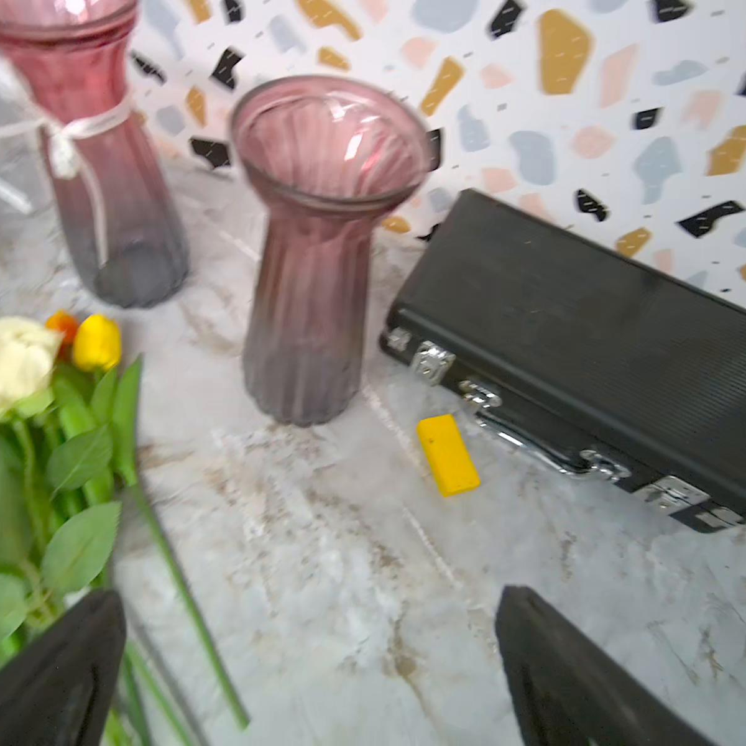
- the big leaf seen at (79,547) horizontal side vs hand: left
- claw alignment to the plain pink vase seen at (332,146): right 0.008 m / up 0.088 m
- remaining stroke from the gripper tips to the plain pink vase seen at (332,146): 0.184 m
- fingertips to the big leaf seen at (79,547) along approach axis: 0.118 m
